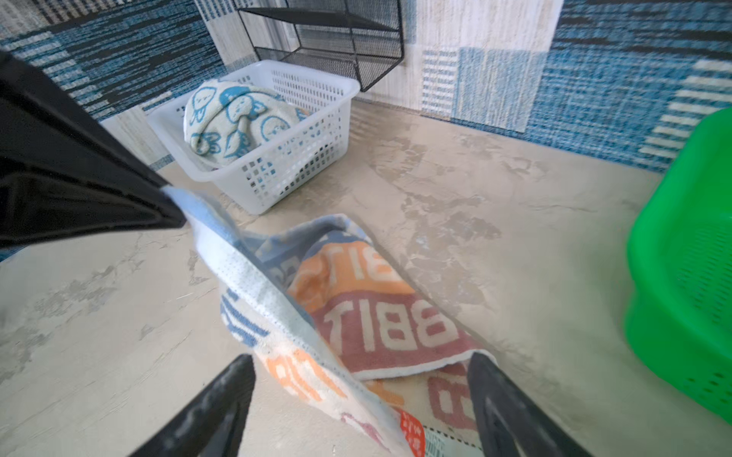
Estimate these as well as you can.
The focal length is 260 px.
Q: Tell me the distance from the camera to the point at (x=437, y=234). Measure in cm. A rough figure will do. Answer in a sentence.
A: From the viewpoint of this photo, the point at (x=437, y=234) is 31 cm away.
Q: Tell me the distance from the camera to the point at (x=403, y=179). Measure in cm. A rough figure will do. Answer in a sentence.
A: From the viewpoint of this photo, the point at (x=403, y=179) is 39 cm away.
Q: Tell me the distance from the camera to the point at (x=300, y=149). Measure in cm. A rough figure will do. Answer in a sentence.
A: From the viewpoint of this photo, the point at (x=300, y=149) is 37 cm away.
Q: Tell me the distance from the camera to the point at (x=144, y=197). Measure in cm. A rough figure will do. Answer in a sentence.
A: From the viewpoint of this photo, the point at (x=144, y=197) is 13 cm away.
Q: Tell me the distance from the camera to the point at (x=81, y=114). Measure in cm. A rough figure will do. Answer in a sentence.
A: From the viewpoint of this photo, the point at (x=81, y=114) is 12 cm away.
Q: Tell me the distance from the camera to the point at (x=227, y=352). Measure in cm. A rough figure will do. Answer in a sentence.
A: From the viewpoint of this photo, the point at (x=227, y=352) is 27 cm away.
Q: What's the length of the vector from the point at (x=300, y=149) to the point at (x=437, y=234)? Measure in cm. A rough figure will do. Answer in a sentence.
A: The straight-line distance between the point at (x=300, y=149) and the point at (x=437, y=234) is 22 cm.
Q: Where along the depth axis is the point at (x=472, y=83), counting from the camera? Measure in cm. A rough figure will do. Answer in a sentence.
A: The distance from the camera to the point at (x=472, y=83) is 44 cm.
